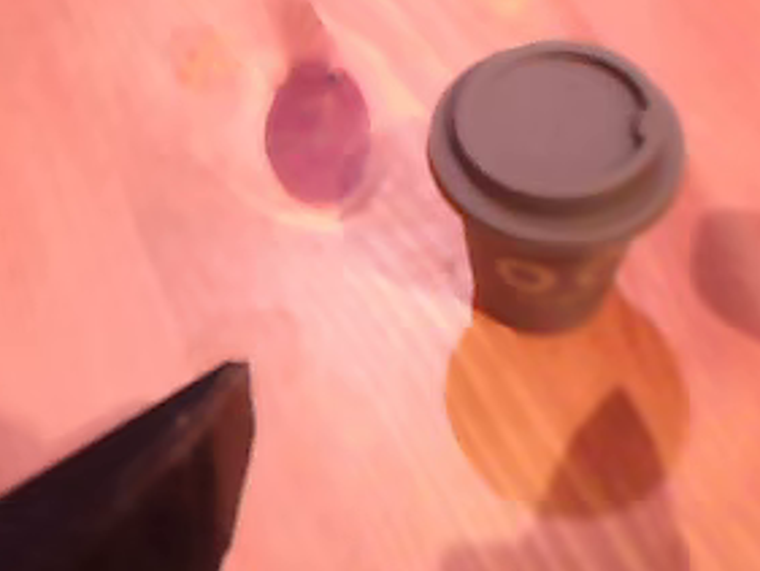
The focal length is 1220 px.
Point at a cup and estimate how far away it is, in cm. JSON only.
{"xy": [555, 144], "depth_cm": 16.7}
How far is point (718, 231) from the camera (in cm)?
21.0
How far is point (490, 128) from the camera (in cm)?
16.8
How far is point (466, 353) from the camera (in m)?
0.192
